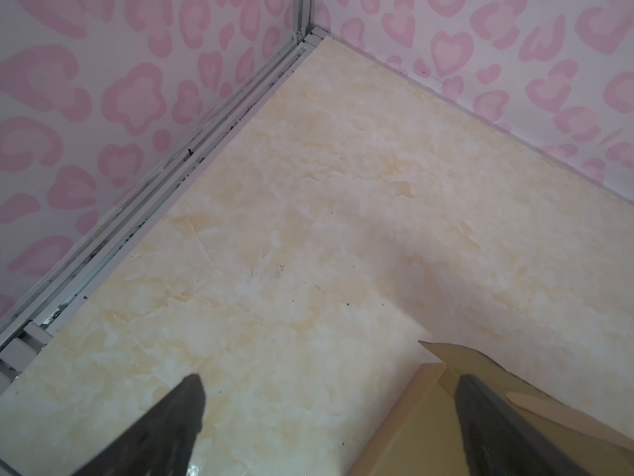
which one closer to camera, the spot at pixel 121,119 or the spot at pixel 245,122?
Answer: The spot at pixel 121,119
which one closer to camera, the spot at pixel 42,101 or the aluminium rail seen at 189,165?
Answer: The spot at pixel 42,101
which one closer to camera, the spot at pixel 408,77 or the spot at pixel 242,148?
Answer: The spot at pixel 242,148
which one closer to camera, the spot at pixel 367,51 or the spot at pixel 371,136?
Answer: The spot at pixel 371,136
Between the aluminium rail seen at 189,165 and the spot at pixel 367,51, how far is it?
Answer: About 40.4 centimeters
what is distance between the spot at pixel 121,119 and the spot at pixel 245,122
Answer: About 16.0 centimeters
